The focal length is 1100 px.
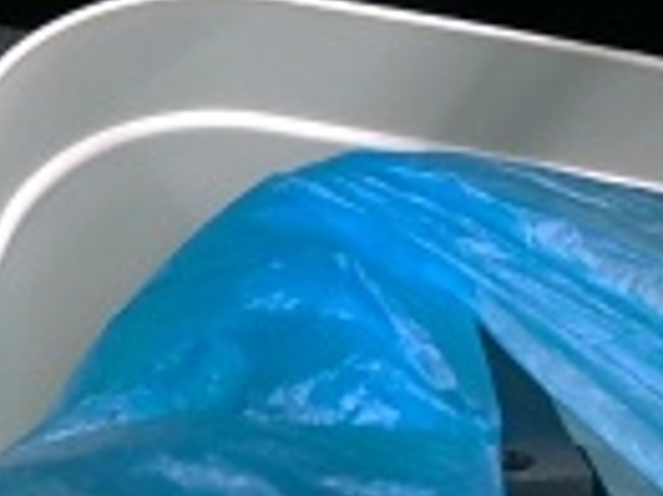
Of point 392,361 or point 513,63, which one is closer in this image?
point 392,361

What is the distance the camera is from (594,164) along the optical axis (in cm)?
17.9

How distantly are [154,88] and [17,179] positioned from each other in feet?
0.09

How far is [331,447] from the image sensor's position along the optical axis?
0.09 meters

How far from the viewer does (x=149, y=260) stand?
0.18m

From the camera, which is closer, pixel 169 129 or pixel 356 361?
pixel 356 361

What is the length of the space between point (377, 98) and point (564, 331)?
0.06m

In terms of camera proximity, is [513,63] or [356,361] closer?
[356,361]

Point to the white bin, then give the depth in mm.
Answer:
(63, 159), 164 mm

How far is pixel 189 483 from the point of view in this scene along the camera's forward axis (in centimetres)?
8.2

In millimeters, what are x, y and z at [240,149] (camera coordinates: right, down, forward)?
(-15, -16, 178)

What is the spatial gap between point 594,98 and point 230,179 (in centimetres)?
5.9

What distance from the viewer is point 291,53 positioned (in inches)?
6.74

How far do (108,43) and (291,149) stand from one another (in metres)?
0.04

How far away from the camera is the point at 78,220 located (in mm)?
168

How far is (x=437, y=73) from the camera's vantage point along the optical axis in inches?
6.81

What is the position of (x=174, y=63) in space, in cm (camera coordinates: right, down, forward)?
(-2.4, -2.8, 16.8)

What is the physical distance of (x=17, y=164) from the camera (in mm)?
154
